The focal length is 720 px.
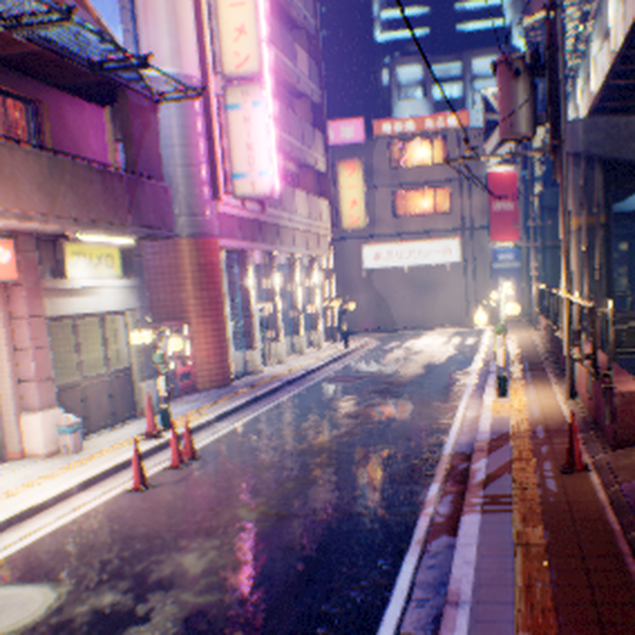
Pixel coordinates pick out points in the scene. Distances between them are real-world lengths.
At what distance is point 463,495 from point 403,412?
6.79m

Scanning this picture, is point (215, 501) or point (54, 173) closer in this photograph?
point (215, 501)

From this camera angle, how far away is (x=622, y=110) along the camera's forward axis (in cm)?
3009

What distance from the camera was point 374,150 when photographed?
45.2 metres

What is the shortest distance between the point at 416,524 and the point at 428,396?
9.80 metres

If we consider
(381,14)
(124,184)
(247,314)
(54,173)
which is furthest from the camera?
(381,14)

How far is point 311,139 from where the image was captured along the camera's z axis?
109 feet

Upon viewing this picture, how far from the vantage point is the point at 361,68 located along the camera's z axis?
2878 inches

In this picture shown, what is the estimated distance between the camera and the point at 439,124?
144ft

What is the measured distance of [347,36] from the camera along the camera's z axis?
73.3 m

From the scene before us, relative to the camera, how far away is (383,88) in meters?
72.6

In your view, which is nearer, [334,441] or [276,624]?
[276,624]

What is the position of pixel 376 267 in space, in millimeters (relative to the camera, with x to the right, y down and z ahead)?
(3977, -3020, 45331)

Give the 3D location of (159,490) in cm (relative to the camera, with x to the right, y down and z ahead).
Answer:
(-244, 279, 1150)

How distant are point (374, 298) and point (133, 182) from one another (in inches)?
1216

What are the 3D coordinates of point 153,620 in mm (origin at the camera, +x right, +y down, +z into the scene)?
(-1527, 2899, 6789)

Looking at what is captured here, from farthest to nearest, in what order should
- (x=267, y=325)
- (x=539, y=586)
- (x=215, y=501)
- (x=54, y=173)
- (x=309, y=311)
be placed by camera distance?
(x=309, y=311) → (x=267, y=325) → (x=54, y=173) → (x=215, y=501) → (x=539, y=586)

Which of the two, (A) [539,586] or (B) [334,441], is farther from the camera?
(B) [334,441]

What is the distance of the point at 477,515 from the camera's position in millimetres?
8184

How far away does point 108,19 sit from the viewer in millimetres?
20630

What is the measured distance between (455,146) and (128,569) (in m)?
39.5

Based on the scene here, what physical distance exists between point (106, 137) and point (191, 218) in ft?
14.1

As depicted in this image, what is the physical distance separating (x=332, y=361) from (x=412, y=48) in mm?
52642
